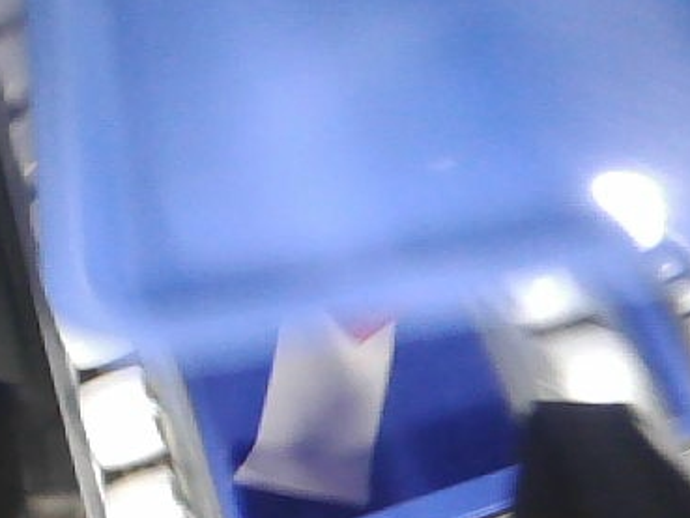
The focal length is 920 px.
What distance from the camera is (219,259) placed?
0.30m

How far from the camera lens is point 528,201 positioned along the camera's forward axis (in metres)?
0.32

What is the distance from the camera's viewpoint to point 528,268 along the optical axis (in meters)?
0.29

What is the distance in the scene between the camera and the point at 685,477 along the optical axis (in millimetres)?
103

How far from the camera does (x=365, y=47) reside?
0.35m

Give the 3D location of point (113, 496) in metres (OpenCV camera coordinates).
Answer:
(-0.078, 0.080, 0.306)

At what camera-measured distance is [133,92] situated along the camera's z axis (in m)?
0.33

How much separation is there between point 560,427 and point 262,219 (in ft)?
0.70

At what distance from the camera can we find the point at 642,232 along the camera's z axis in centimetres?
30.1

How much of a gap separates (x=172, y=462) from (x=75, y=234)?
0.312 feet

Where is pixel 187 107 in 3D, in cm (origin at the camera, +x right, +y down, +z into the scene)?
(-5.7, -5.5, 33.0)

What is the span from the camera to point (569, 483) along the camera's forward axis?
4.01 inches

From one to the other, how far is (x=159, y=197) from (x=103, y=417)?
0.262 feet

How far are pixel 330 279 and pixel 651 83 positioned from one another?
14.1cm

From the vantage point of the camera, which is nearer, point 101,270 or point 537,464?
point 537,464

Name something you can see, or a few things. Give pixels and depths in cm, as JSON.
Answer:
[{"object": "blue tray", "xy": [391, 71], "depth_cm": 34.3}]

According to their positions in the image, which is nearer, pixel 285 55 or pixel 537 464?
pixel 537 464
